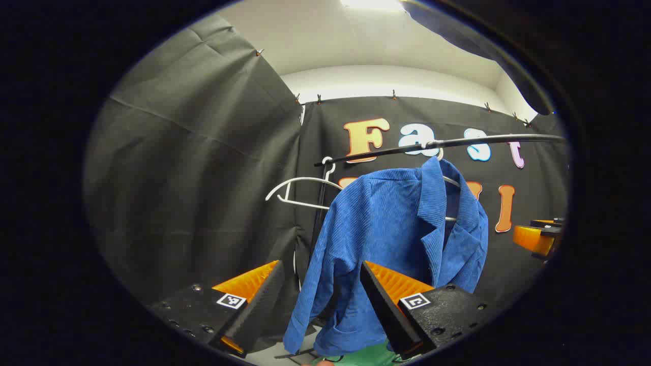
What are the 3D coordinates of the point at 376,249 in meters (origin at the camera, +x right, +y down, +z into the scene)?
(0.084, 0.117, 0.236)

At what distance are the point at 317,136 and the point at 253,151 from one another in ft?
1.681

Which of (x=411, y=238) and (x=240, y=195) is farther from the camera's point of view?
(x=240, y=195)

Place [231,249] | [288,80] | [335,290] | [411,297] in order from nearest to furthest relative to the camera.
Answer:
[411,297]
[335,290]
[231,249]
[288,80]

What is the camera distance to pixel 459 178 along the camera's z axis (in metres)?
0.254

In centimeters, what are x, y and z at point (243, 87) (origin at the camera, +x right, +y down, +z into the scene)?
(-37.9, -52.7, 56.6)

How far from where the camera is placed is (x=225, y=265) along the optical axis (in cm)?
47.6

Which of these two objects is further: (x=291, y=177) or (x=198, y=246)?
(x=291, y=177)

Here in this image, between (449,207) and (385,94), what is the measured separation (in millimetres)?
1124

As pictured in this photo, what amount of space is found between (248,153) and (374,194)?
0.607 m

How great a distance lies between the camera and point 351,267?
0.739 feet

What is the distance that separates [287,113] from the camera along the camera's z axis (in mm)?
975

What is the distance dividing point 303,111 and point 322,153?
0.534 m

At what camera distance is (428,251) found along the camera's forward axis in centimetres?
18.5

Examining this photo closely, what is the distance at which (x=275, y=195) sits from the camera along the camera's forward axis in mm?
850

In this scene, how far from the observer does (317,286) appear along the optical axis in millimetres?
238

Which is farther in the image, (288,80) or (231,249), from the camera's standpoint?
(288,80)

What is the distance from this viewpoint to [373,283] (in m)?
0.098

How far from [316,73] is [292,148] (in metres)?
2.245

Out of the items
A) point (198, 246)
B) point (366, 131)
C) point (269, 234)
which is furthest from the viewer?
point (366, 131)

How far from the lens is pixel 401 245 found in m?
0.246

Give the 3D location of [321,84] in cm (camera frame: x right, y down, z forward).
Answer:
(-3.7, -177.6, 206.1)

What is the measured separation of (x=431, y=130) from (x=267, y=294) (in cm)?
107.6
